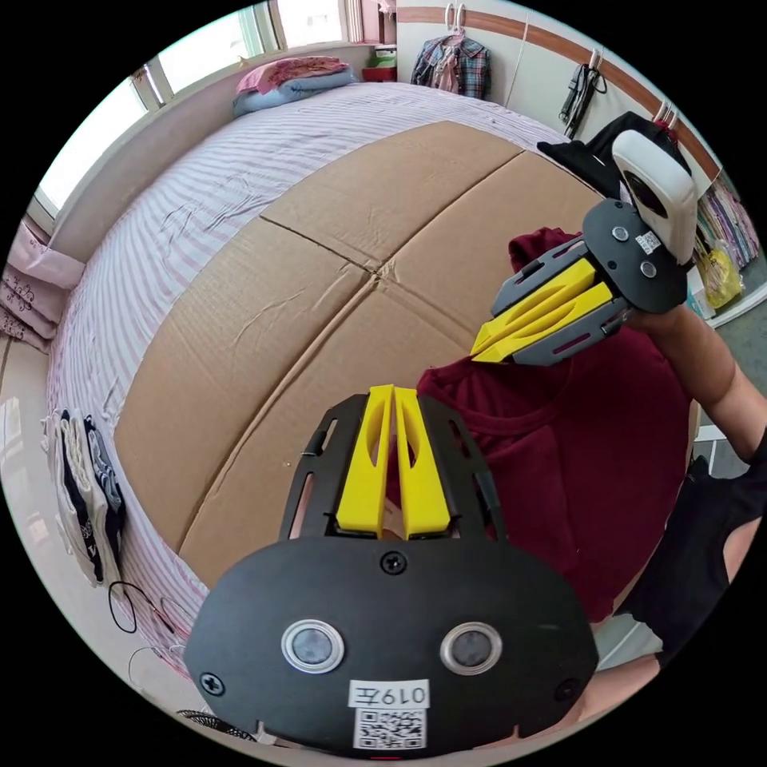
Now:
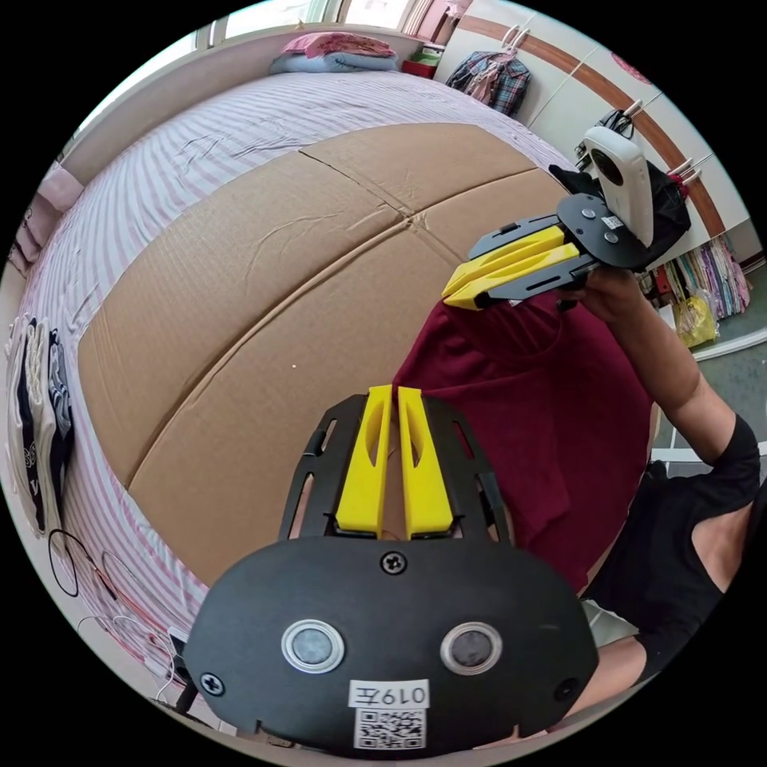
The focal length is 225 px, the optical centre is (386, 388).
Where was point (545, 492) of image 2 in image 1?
[551, 549]
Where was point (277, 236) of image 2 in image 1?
[250, 331]
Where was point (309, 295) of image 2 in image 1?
[287, 394]
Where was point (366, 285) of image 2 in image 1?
[337, 373]
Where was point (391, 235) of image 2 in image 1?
[357, 303]
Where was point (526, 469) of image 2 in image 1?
[527, 532]
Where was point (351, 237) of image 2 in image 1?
[316, 318]
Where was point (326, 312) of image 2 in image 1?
[304, 410]
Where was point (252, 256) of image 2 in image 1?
[232, 357]
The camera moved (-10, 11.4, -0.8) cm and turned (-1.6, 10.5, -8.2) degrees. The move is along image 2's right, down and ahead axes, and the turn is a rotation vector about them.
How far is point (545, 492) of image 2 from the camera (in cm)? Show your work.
In image 1: (551, 549)
Lens distortion: too large to triangulate
Depth by eye ~ 32.5 cm
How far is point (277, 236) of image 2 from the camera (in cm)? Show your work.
In image 1: (250, 331)
Lens distortion: too large to triangulate
Depth by eye ~ 31.3 cm
